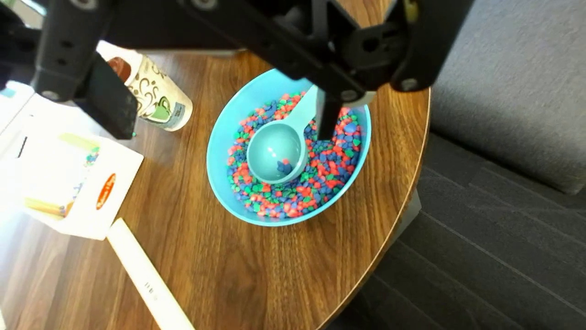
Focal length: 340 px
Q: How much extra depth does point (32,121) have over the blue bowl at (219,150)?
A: Just about 12.0 inches.
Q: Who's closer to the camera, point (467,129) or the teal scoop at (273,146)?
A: Should be the teal scoop at (273,146).
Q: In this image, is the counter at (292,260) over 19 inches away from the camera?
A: no
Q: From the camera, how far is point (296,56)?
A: 3.5 inches, roughly.
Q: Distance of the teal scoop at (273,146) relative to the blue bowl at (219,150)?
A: The distance is about 2.6 inches.
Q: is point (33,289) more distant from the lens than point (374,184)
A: yes
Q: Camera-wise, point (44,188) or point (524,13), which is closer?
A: That's point (44,188).
